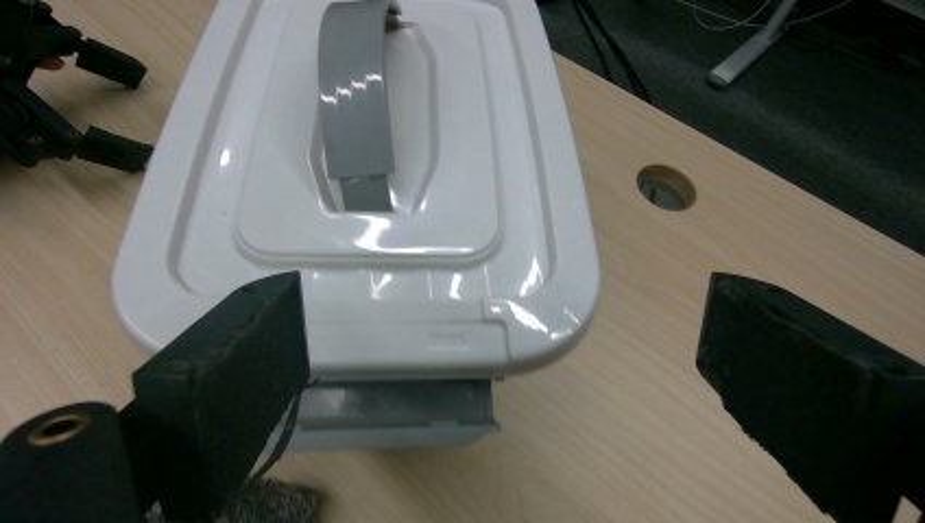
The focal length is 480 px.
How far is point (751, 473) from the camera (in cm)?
26.9
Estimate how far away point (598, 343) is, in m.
0.302
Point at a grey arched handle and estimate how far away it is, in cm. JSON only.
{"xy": [354, 20], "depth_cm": 17.2}
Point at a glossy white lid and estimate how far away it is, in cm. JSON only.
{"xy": [450, 282], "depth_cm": 16.7}
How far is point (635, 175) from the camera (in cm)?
38.3
